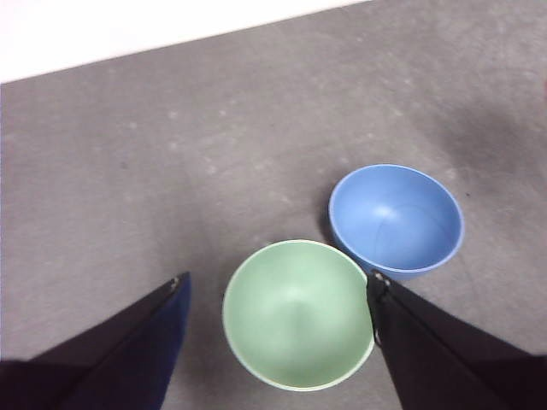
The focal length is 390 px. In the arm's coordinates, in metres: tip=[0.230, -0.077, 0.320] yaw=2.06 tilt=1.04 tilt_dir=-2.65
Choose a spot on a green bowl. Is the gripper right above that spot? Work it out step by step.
Green bowl: pixel (297, 320)
Spot straight below the gripper: below the picture
Offset right in the picture ≈ 0.015 m
Offset up in the picture ≈ 0.113 m
Picture right, in the arm's axes = (cos(yaw), sin(yaw)) = (cos(2.06), sin(2.06)) = (-0.470, 0.883)
Picture up, in the arm's axes = (-sin(yaw), cos(yaw)) = (-0.883, -0.470)
Move = offset right × picture right + offset up × picture up = 0.015 × (-0.470, 0.883) + 0.113 × (-0.883, -0.470) = (-0.107, -0.040) m
New position = tip + move = (0.230, -0.077) + (-0.107, -0.040) = (0.123, -0.117) m
Distance to move = √((-0.107)² + (-0.040)²) = 0.114 m
Lined up (within 0.02 m)? 0.114 ≥ 0.02, so no
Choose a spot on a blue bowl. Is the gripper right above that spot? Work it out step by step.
Blue bowl: pixel (397, 221)
Spot straight below the gripper: below the picture
Offset right in the picture ≈ 0.150 m
Offset up in the picture ≈ 0.240 m
Picture right, in the arm's axes = (cos(yaw), sin(yaw)) = (cos(2.06), sin(2.06)) = (-0.470, 0.883)
Picture up, in the arm's axes = (-sin(yaw), cos(yaw)) = (-0.883, -0.470)
Move = offset right × picture right + offset up × picture up = 0.150 × (-0.470, 0.883) + 0.240 × (-0.883, -0.470) = (-0.282, 0.020) m
New position = tip + move = (0.230, -0.077) + (-0.282, 0.020) = (-0.052, -0.057) m
Distance to move = √((-0.282)² + 0.020²) = 0.283 m
Lined up (within 0.02 m)? 0.283 ≥ 0.02, so no
